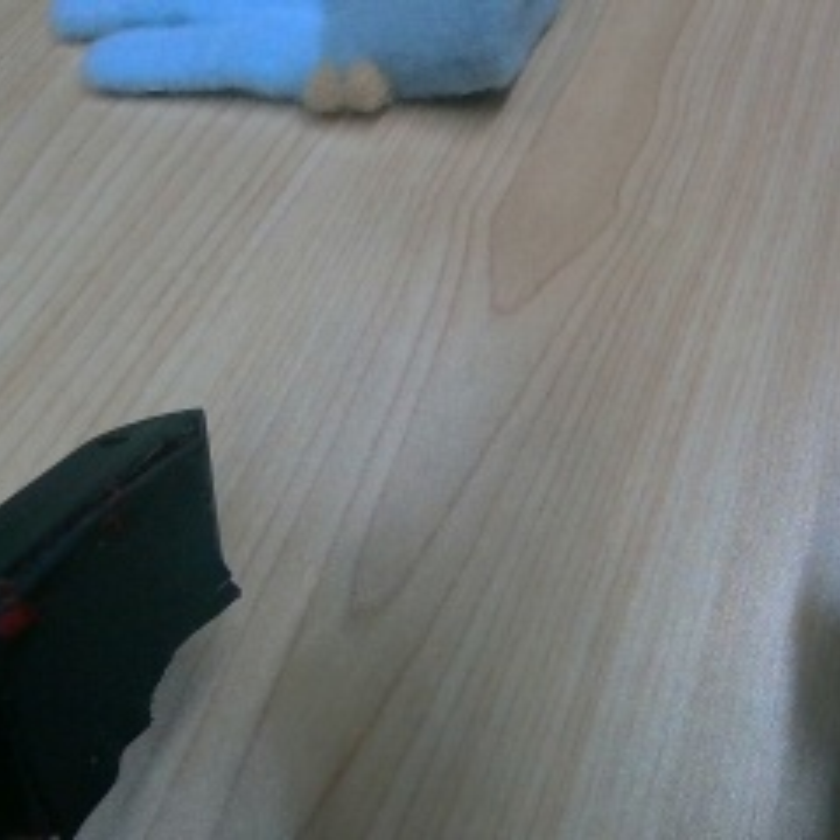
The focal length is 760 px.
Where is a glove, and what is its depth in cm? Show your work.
Pixel: (327, 54)
Edge pixels: (85, 56), (526, 56)
Span in the image = 526 - 85 = 441 px
Real span: about 10.4 cm
Depth = focal length * real span / span in the image = 760 * 10.4 / 441 = 17.9 cm
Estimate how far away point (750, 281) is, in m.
0.141
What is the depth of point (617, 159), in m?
0.160
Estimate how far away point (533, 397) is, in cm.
12.9
